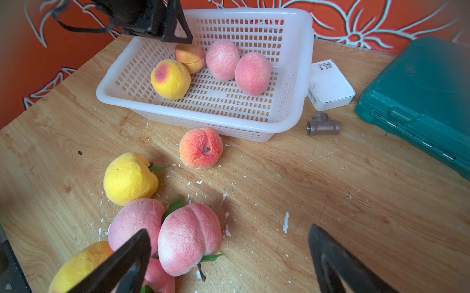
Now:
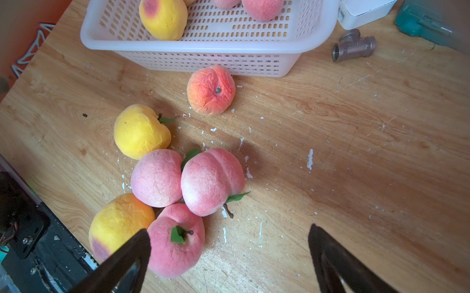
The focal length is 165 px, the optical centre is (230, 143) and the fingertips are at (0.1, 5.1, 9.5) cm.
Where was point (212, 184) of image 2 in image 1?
[188, 243]
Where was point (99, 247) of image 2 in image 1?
out of view
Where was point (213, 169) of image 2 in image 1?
[191, 226]
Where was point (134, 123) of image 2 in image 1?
[125, 171]
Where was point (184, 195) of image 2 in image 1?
[159, 251]
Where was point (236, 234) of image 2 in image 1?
out of view
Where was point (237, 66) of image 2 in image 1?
[226, 130]
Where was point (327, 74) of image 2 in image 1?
[302, 144]
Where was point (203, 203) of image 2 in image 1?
[176, 262]
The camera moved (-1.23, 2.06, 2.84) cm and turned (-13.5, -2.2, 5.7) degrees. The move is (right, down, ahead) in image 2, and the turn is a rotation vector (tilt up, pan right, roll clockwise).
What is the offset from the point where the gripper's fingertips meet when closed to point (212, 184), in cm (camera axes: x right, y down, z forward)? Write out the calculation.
Match in image 1: (188, 243)
Lens distortion: small, but non-square pixels can throw off triangulation
Depth by eye: about 18.0 cm
Right of the camera: about -1.9 cm
Down from the camera: about 4.3 cm
From the fingertips = (right, down, depth) - fingertips = (-1.9, 4.3, 18.0) - (0.1, 5.1, 9.5) = (-2.0, -0.8, 8.5) cm
Between the fingers? no
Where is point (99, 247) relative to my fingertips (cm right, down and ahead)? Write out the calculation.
Match in image 1: out of view, so can't triangulate
Depth by eye: about 19.5 cm
Right of the camera: about -15.5 cm
Down from the camera: about 11.6 cm
From the fingertips = (right, down, depth) - fingertips = (-15.5, 11.6, 19.5) - (0.1, 5.1, 9.5) = (-15.6, 6.5, 10.0) cm
Between the fingers? no
